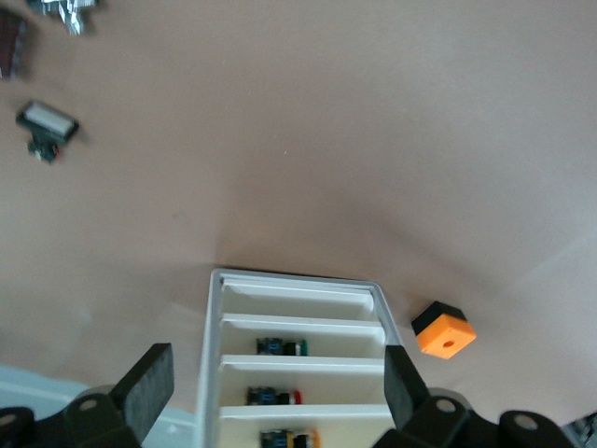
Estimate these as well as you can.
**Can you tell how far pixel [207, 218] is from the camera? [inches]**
Approx. 20.3 inches.

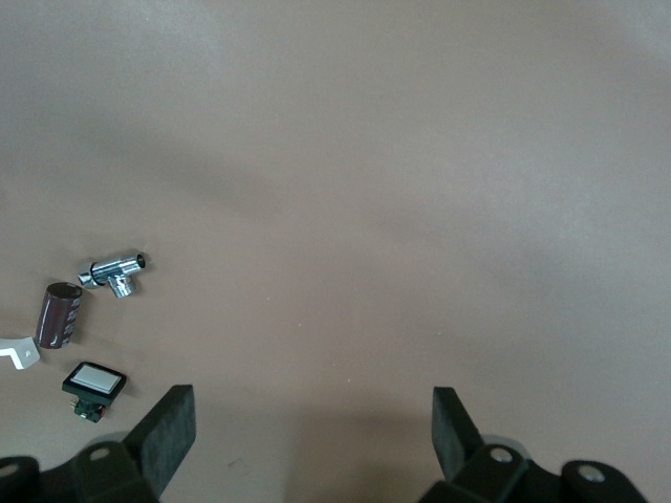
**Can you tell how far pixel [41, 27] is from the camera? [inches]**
Approx. 13.3 inches.

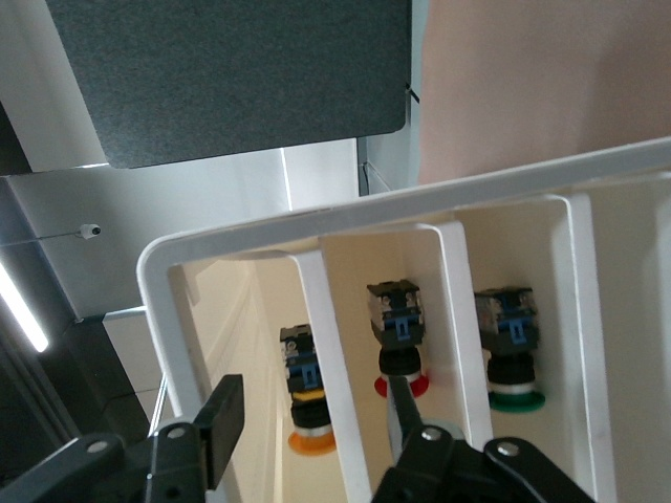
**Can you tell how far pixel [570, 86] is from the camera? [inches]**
Approx. 12.4 inches.

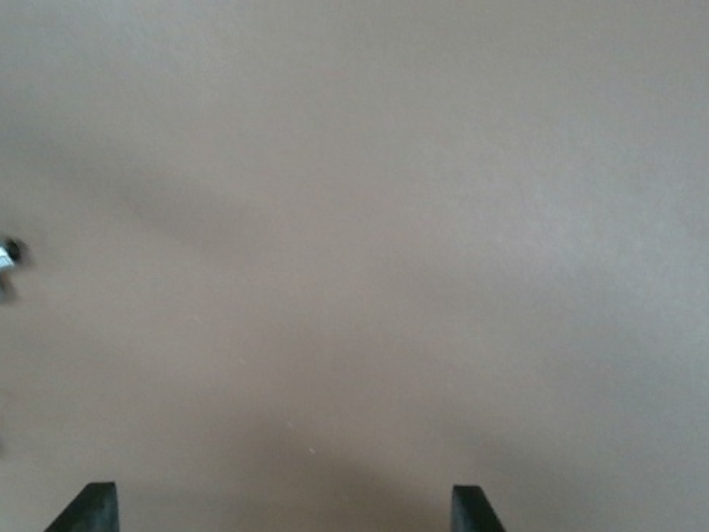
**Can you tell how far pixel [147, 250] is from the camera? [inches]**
Approx. 14.8 inches.

